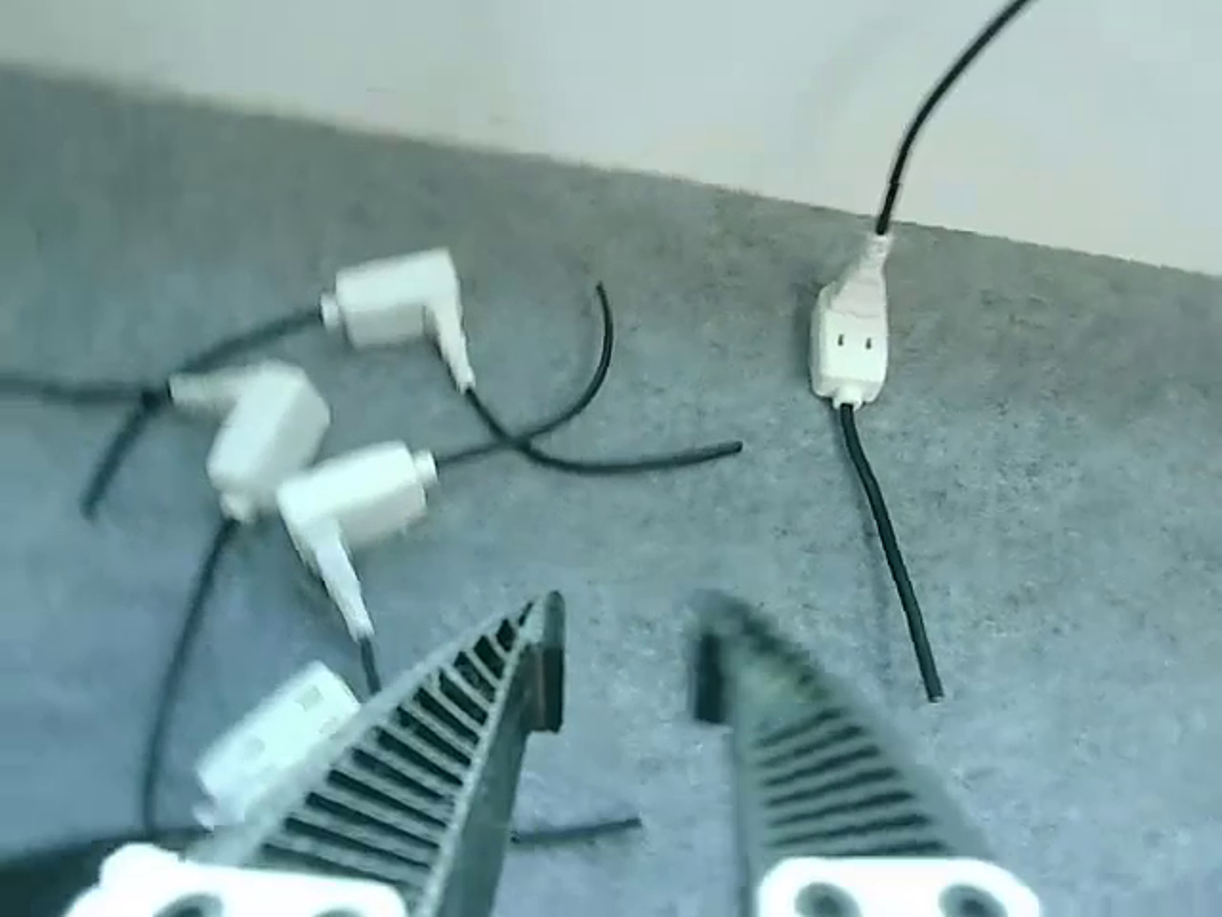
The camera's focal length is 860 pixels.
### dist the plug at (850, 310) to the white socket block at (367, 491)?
Approximately 0.22 m.

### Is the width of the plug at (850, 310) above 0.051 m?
no

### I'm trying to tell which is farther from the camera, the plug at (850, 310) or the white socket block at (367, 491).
It would be the plug.

